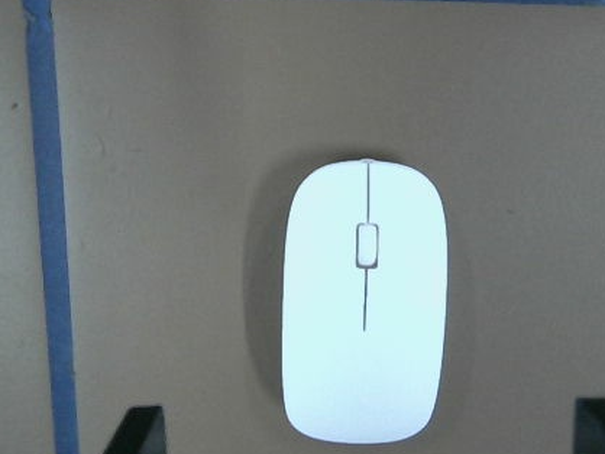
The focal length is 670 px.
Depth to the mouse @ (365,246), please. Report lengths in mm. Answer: 231mm.
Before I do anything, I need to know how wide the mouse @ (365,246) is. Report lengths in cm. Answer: 5.7cm.
